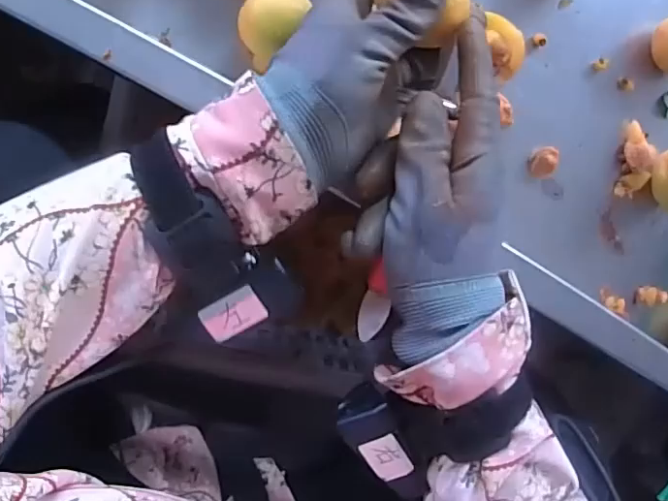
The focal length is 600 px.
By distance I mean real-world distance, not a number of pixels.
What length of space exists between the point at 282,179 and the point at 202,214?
3.8 cm

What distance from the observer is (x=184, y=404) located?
2.725ft

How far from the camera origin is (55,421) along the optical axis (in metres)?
0.324

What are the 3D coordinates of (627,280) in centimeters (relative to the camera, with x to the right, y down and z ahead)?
(23.6, 2.7, 43.9)

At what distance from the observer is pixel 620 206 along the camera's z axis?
0.425 m

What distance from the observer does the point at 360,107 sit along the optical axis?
0.268m

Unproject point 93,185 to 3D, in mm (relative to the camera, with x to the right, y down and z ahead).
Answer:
(-109, -29, 254)

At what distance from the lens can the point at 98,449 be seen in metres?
0.384

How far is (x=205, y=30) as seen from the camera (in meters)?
0.376

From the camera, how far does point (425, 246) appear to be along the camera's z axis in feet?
0.881

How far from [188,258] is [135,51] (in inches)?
5.22

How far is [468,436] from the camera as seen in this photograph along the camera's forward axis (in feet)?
0.944

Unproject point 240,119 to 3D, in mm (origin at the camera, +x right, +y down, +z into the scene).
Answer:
(-40, -57, 252)

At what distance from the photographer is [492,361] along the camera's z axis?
0.272 meters
